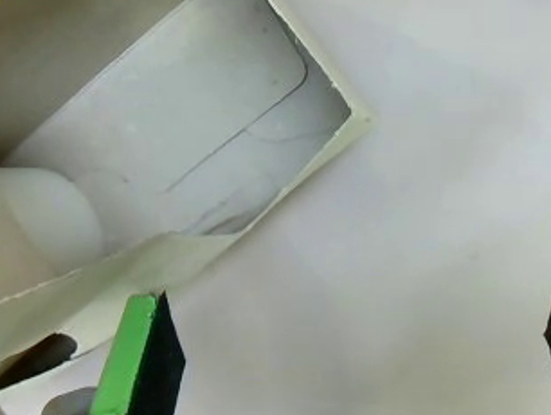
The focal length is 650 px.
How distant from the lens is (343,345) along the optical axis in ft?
0.794

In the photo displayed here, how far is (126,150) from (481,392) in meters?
0.166

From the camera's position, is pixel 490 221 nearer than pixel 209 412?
Yes

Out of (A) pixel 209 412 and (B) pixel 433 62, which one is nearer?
(B) pixel 433 62

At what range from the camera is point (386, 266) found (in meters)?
0.237

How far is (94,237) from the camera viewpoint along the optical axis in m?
0.256

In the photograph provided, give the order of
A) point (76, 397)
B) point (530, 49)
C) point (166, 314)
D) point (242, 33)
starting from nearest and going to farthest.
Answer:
point (76, 397) < point (166, 314) < point (530, 49) < point (242, 33)

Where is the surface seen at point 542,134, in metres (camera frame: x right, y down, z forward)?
(0.097, -0.025, 0.222)

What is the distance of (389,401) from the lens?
0.239 m

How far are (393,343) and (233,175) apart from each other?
3.43 inches

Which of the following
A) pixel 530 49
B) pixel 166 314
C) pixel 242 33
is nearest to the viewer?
pixel 166 314

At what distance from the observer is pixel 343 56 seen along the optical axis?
0.237 meters

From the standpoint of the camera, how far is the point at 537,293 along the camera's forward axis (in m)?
0.225

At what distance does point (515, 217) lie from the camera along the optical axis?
0.226 metres

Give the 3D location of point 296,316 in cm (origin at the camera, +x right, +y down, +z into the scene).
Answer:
(0.7, 4.1, 24.5)

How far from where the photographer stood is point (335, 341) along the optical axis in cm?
24.3

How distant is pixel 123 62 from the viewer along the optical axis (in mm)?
255

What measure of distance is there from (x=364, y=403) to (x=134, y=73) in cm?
15.7

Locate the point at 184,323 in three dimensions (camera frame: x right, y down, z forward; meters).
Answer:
(-0.036, 0.046, 0.255)

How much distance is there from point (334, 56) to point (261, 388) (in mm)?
130

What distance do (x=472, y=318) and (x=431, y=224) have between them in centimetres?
3.8

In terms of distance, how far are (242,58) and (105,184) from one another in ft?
0.247

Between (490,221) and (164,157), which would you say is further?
(164,157)
